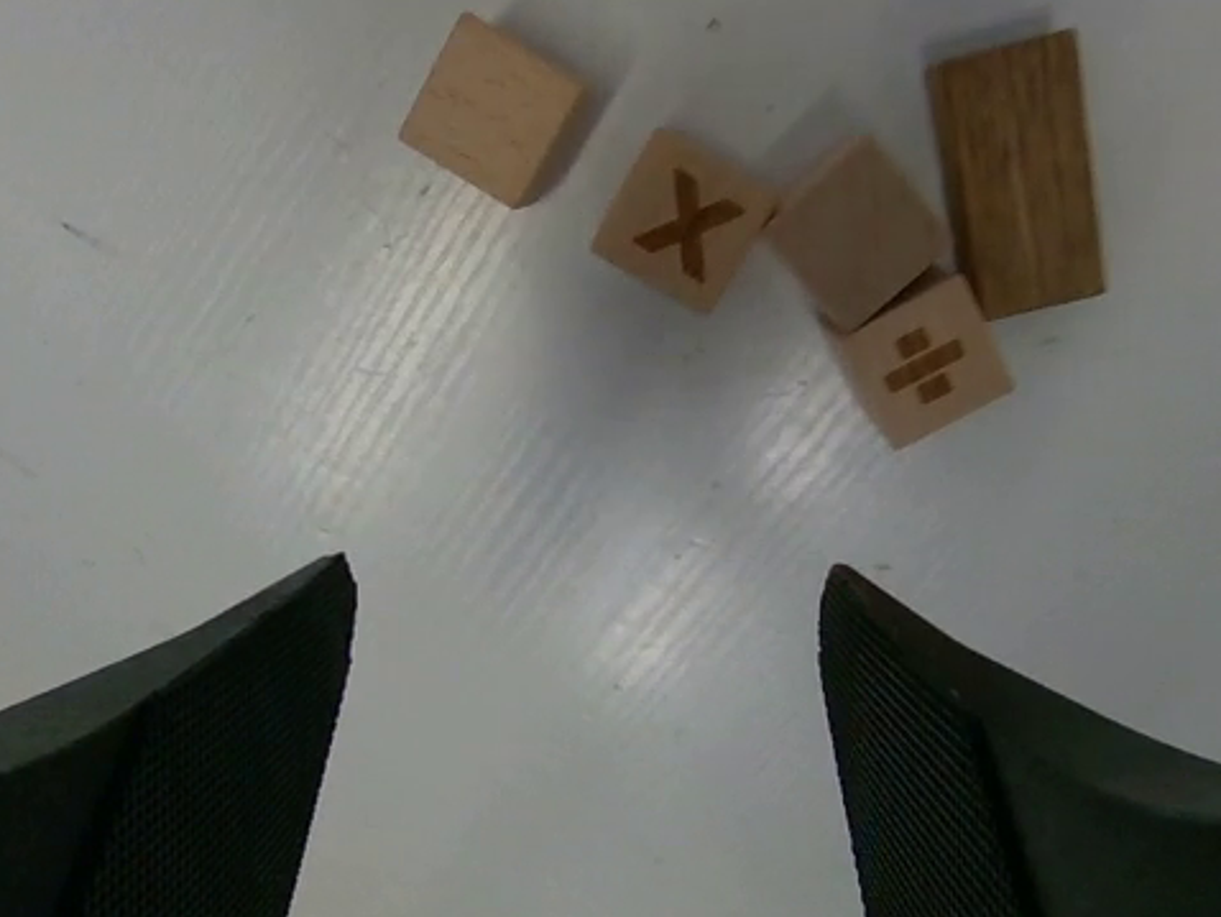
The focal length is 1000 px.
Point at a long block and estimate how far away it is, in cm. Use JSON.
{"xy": [1017, 172], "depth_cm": 22.3}
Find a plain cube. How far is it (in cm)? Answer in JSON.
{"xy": [496, 111], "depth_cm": 20.7}
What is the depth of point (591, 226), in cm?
24.2
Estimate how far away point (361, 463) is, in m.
0.262
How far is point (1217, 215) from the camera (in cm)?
23.8
